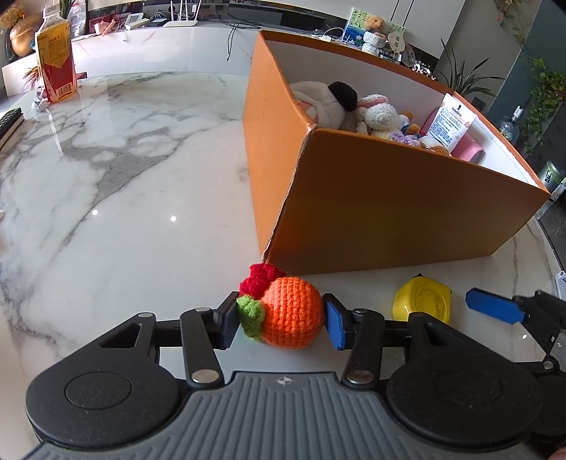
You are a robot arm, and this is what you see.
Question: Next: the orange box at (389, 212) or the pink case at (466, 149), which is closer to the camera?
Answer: orange box

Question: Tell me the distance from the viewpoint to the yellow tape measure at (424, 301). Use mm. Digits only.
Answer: 169

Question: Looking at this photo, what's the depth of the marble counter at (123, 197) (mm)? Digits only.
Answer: 189

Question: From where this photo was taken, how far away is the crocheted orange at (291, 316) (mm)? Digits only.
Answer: 126

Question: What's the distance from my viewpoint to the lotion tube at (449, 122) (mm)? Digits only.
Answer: 255

